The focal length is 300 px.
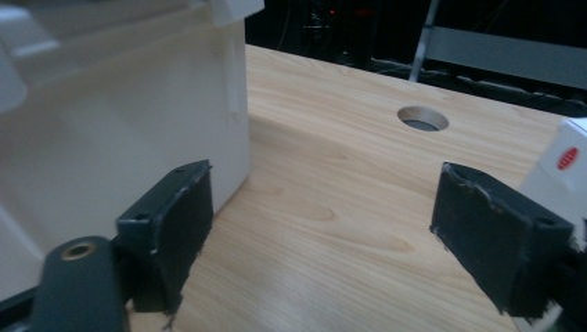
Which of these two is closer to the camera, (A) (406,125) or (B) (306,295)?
(B) (306,295)

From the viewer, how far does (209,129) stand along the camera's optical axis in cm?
15.5

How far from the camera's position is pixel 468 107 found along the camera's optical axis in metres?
0.323

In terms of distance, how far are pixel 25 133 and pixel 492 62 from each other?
5.406ft

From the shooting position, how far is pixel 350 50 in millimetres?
1691

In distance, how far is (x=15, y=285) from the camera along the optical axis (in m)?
0.090

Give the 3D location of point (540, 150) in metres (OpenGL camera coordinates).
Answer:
(0.219, 0.014, -0.264)

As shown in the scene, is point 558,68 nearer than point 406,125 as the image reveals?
No

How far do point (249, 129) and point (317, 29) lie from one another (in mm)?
1570

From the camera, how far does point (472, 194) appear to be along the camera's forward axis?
0.079 metres

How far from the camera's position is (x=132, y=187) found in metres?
0.119

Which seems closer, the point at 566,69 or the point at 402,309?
the point at 402,309

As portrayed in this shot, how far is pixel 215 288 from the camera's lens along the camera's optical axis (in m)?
0.157

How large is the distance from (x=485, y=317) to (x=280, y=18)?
1547 millimetres

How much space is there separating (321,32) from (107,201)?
177.1 cm

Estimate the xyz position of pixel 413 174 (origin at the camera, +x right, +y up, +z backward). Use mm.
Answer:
(93, -7, -233)

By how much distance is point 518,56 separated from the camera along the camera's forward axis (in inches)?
50.11
